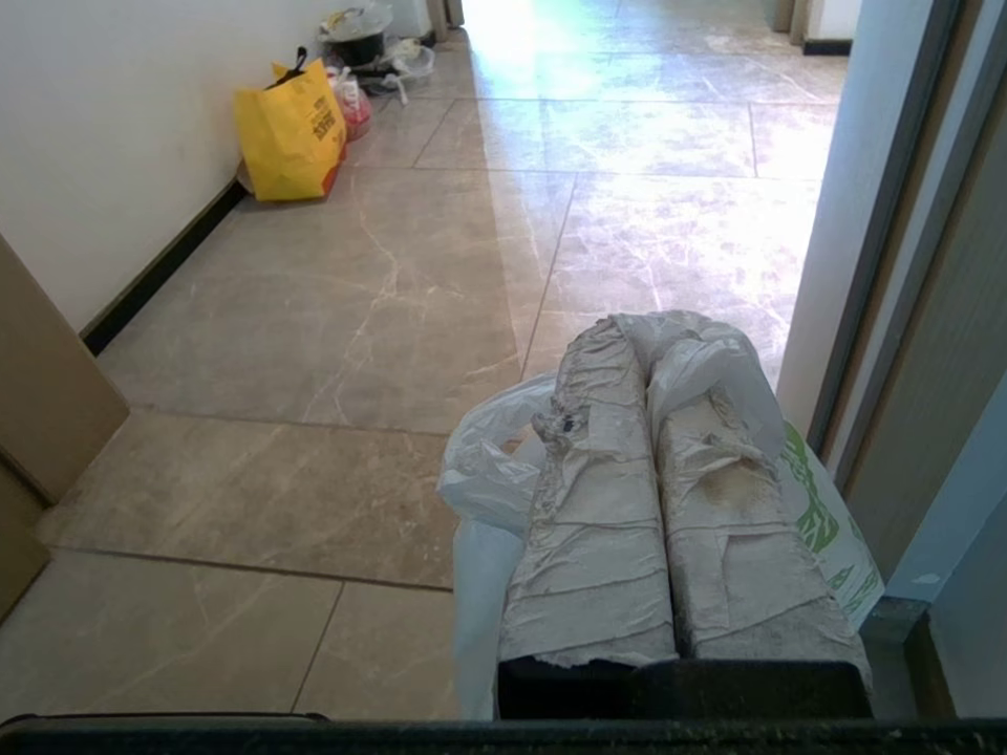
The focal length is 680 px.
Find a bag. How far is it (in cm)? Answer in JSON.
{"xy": [287, 116], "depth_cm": 142.7}
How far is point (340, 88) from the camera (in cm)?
170.6
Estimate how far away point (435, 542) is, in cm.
90.8
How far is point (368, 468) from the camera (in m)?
1.004
